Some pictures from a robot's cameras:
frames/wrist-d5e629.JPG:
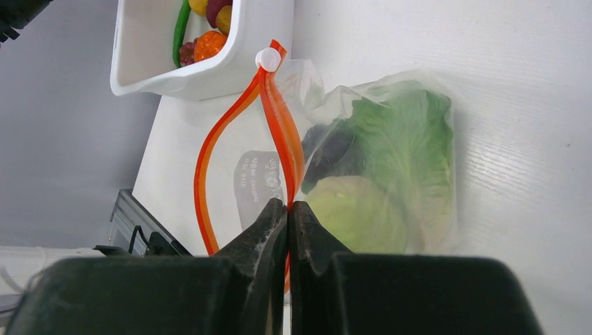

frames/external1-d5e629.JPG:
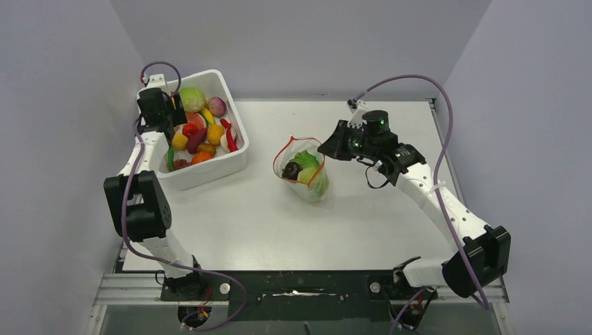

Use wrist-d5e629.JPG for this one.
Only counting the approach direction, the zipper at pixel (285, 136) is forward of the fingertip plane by 21 millimetres.
